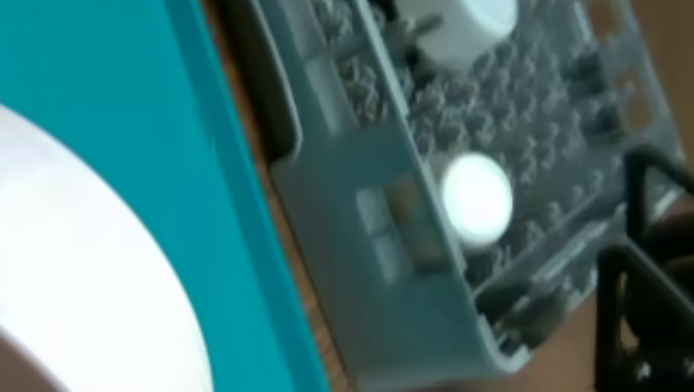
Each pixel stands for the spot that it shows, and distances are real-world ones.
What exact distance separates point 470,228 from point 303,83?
5.23 inches

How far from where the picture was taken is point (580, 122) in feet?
2.67

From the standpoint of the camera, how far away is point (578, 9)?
0.81 m

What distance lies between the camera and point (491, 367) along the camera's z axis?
1.395 feet

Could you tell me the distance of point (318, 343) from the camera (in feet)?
1.52

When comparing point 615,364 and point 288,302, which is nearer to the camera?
point 615,364

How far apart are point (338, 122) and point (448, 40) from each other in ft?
0.53

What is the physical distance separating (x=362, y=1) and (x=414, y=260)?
154mm

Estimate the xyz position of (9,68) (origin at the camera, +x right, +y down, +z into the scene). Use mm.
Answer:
(-170, -65, 333)

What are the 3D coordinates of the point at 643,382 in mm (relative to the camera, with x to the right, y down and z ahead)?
(138, 89, 361)

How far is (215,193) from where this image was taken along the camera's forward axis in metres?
0.42

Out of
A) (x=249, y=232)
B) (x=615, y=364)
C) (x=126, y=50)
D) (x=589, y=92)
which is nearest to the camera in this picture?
(x=615, y=364)

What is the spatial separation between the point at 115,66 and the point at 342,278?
0.635ft

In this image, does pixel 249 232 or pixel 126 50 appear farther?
pixel 249 232

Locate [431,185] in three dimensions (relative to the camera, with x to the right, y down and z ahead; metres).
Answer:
(0.046, -0.006, 0.416)

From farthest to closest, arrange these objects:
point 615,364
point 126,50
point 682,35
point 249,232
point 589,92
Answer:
point 682,35 → point 589,92 → point 249,232 → point 126,50 → point 615,364

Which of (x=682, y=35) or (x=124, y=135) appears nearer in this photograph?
(x=124, y=135)

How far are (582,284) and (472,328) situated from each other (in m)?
0.16

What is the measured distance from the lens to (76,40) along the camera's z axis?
0.37 m

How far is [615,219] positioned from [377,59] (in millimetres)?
381

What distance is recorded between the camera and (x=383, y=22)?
556mm

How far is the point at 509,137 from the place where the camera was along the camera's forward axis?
683mm

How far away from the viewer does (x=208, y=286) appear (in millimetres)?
399
